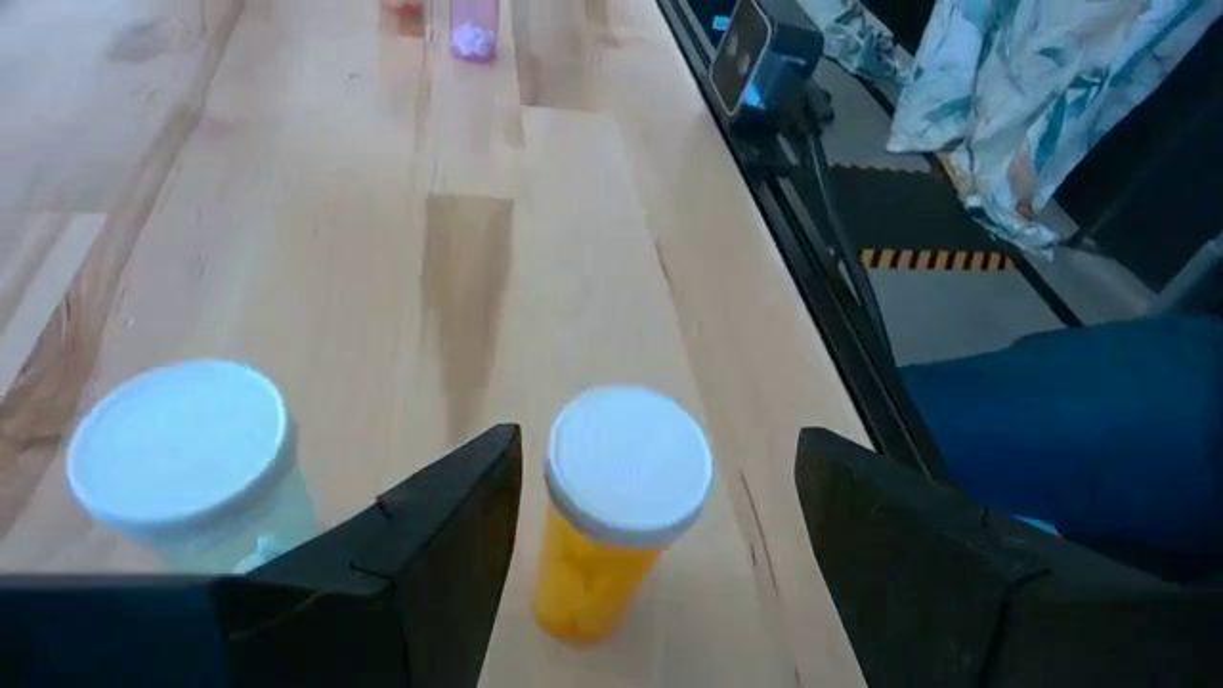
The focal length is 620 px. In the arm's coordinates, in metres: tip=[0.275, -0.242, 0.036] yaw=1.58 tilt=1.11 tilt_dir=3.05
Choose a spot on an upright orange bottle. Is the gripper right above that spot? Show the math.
Upright orange bottle: pixel (627, 507)
Going straight down, the gripper lands at: (672, 456)
Offset right in the image ≈ -0.010 m
Offset up in the image ≈ -0.014 m
Image right, in the arm's axes = (cos(yaw), sin(yaw)) = (cos(1.58), sin(1.58)) = (-0.009, 1.000)
Image up, in the arm's axes = (-sin(yaw), cos(yaw)) = (-1.000, -0.009)
Move = offset right × image right + offset up × image up = -0.010 × (-0.009, 1.000) + (-0.014) × (-1.000, -0.009) = (0.014, -0.010) m
Goal = tip + move = (0.275, -0.242) + (0.014, -0.010) = (0.289, -0.252) m
Length of the move = √(0.014² + (-0.010)²) = 0.017 m
Lined up (within 0.02 m)? 0.017 < 0.02, so yes
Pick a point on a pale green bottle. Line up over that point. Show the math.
Pale green bottle: pixel (182, 469)
Going straight down, the gripper lands at: (672, 456)
Offset right in the image ≈ -0.072 m
Offset up in the image ≈ -0.015 m
Image right, in the arm's axes = (cos(yaw), sin(yaw)) = (cos(1.58), sin(1.58)) = (-0.009, 1.000)
Image up, in the arm's axes = (-sin(yaw), cos(yaw)) = (-1.000, -0.009)
Move = offset right × image right + offset up × image up = -0.072 × (-0.009, 1.000) + (-0.015) × (-1.000, -0.009) = (0.016, -0.072) m
Goal = tip + move = (0.275, -0.242) + (0.016, -0.072) = (0.291, -0.314) m
Length of the move = √(0.016² + (-0.072)²) = 0.074 m
Lined up to begin with (within 0.02 m)? 0.074 ≥ 0.02, so no
